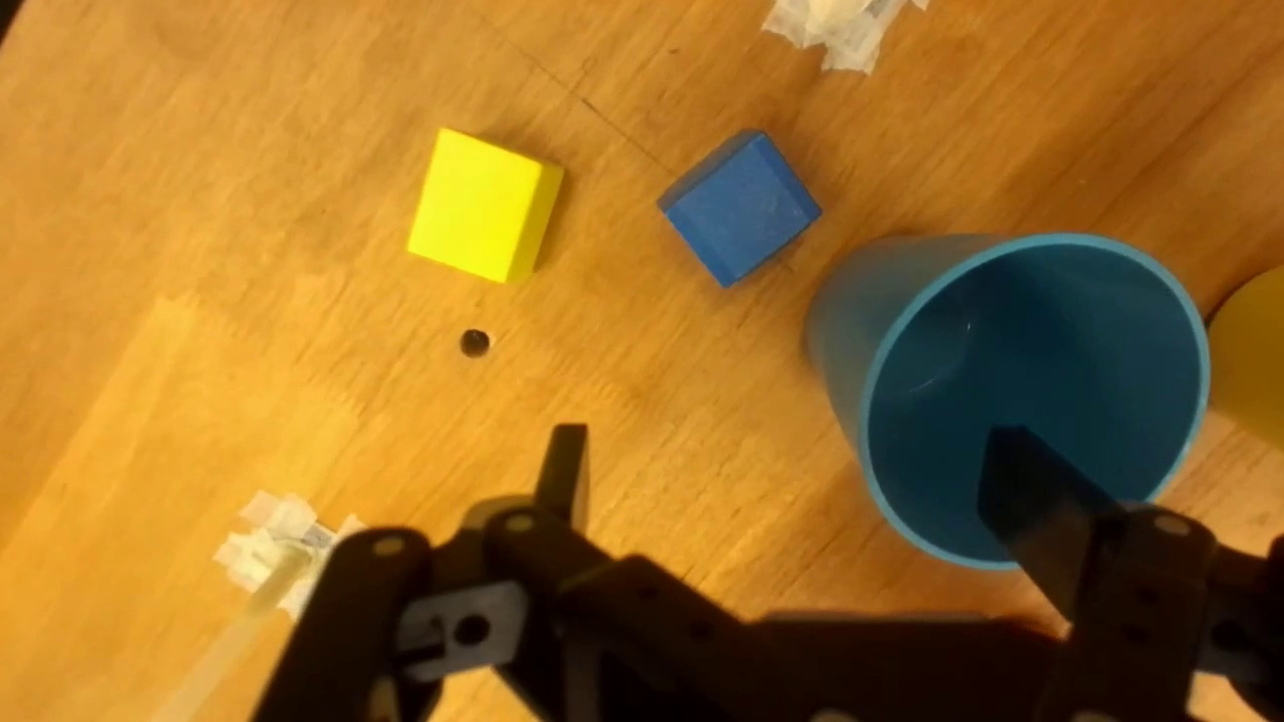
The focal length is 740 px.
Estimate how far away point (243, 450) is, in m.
0.241
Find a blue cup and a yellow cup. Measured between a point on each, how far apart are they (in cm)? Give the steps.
Blue cup: at (983, 332), depth ~ 23.3 cm
Yellow cup: at (1246, 332), depth ~ 22.8 cm
Difference across the image ~ 7.9 cm
Depth difference = 23.3 - 22.8 = 0.5 cm
Straight-line distance = sqrt(difference across the image**2 + depth difference**2) = sqrt(7.9**2 + 0.5**2) = 7.9 cm
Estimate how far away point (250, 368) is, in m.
0.233
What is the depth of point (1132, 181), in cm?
23.0
